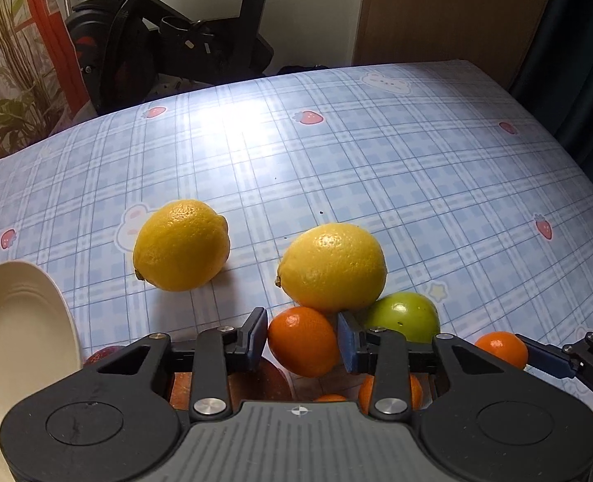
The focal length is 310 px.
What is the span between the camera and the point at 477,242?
225 millimetres

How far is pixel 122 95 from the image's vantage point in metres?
0.891

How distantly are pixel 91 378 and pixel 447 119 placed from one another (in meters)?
0.381

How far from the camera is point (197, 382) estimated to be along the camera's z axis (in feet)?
0.229

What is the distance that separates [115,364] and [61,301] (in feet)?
0.452

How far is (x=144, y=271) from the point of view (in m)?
0.168

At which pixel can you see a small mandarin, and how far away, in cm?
[302, 342], 14.0 cm

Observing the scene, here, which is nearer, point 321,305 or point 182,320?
point 321,305

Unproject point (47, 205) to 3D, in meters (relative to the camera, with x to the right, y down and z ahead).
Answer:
(-0.252, -0.036, 0.235)

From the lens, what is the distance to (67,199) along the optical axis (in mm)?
239

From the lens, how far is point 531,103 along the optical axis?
0.424 metres

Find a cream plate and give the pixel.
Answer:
[19, 354]

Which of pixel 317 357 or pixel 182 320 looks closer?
pixel 317 357

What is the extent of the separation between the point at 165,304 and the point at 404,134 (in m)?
0.268

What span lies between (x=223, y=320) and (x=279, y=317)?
2.32 inches

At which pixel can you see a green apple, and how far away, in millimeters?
(405, 315), 153 millimeters

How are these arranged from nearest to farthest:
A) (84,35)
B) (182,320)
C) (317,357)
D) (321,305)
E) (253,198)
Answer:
(317,357)
(321,305)
(182,320)
(253,198)
(84,35)

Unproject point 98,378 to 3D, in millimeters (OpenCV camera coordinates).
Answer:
(-52, 36, 62)

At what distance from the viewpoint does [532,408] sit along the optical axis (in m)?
0.047

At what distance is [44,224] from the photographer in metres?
0.224
